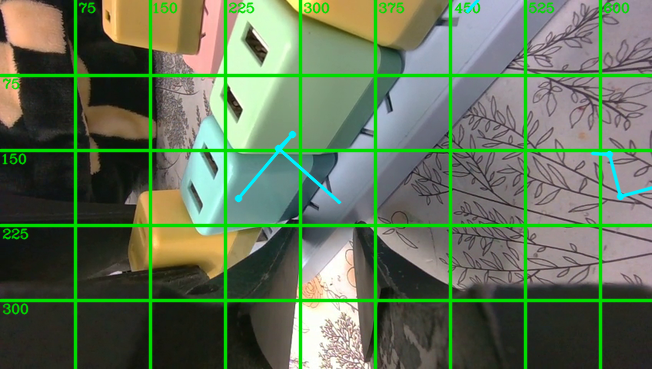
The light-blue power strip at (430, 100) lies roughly 7.4 cm from the fingertips.
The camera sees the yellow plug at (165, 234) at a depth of 11.7 cm.
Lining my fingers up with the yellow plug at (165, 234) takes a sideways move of 5.7 cm to the left.
